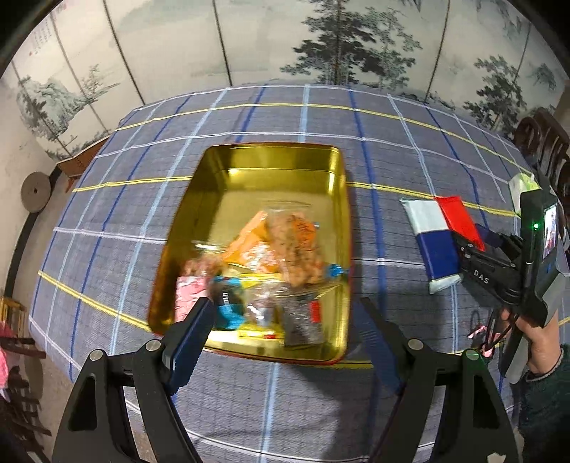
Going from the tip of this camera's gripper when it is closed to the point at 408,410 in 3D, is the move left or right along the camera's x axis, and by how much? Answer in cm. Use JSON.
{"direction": "right", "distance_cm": 3.6}

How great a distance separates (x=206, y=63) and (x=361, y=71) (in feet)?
2.305

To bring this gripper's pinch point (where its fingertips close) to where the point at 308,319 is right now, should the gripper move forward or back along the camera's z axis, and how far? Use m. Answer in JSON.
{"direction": "forward", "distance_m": 0.047}

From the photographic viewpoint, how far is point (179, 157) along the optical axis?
33.0 cm

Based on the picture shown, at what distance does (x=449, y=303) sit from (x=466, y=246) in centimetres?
7.0

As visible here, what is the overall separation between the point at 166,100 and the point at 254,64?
515 millimetres

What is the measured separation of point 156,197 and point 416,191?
0.389m

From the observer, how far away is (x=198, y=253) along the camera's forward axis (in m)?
0.239

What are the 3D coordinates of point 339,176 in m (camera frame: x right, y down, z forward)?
(0.066, -0.077, 0.247)

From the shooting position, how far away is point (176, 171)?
314mm

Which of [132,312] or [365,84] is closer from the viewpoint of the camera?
[132,312]

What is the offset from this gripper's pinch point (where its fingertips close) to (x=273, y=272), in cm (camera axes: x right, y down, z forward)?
(-0.9, -0.8, 6.0)

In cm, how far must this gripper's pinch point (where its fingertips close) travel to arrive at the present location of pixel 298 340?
6.3

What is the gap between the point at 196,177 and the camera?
9.56 inches

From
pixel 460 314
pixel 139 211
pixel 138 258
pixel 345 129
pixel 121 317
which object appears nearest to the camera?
pixel 460 314

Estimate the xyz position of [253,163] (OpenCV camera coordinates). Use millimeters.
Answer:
(-42, -109, 287)

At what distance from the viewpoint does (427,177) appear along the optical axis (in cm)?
28.2

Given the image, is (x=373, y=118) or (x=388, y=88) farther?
(x=388, y=88)

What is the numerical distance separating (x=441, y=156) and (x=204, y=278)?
0.424m

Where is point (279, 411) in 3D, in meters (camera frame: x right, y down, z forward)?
(-0.005, 0.161, 0.163)

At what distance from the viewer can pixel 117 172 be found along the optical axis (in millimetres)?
338

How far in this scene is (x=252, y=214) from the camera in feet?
0.869

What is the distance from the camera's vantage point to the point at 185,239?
0.230m

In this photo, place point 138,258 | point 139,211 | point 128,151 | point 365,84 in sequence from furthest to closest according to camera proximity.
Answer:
point 365,84 > point 128,151 > point 139,211 > point 138,258

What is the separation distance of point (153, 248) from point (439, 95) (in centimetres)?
129.9

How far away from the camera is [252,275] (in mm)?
194

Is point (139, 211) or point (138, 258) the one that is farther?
point (139, 211)
